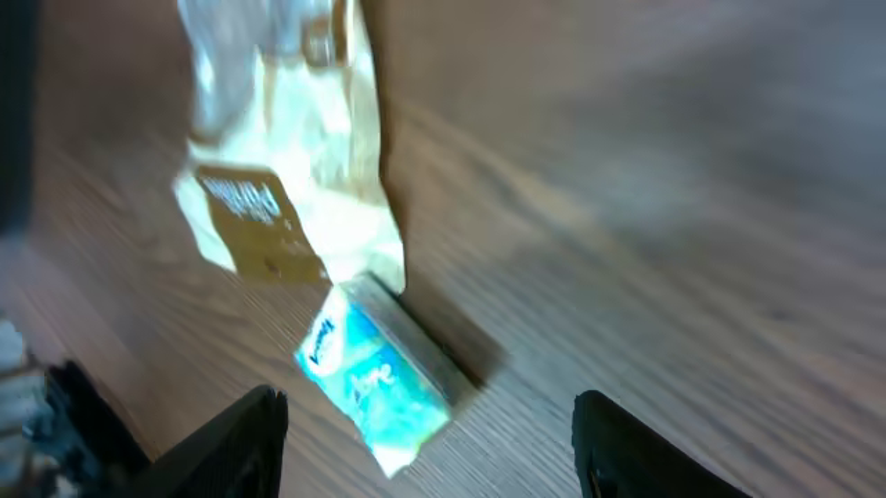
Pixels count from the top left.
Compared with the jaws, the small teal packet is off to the left.
